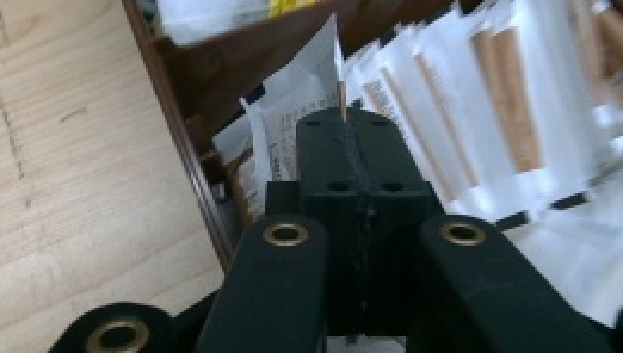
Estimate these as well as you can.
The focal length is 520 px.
| sensor-to-pixel (297, 325) distance | 6.0 cm. |
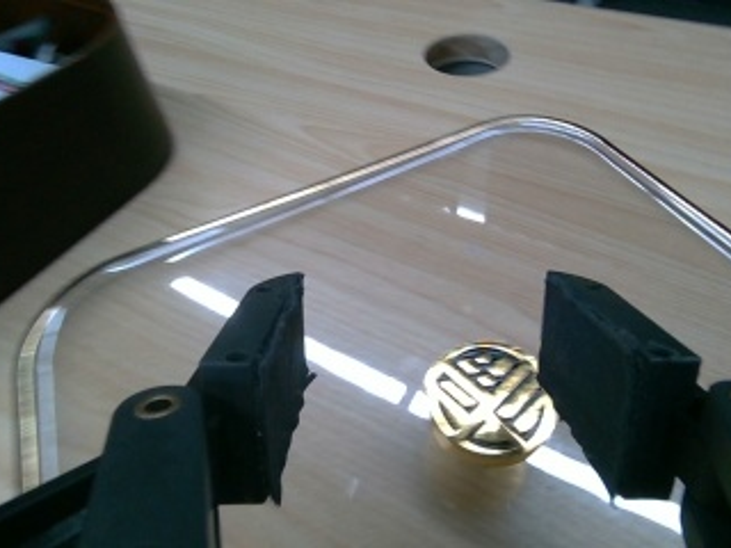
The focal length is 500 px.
| sensor-to-pixel (204, 26) distance | 34.2 cm. |
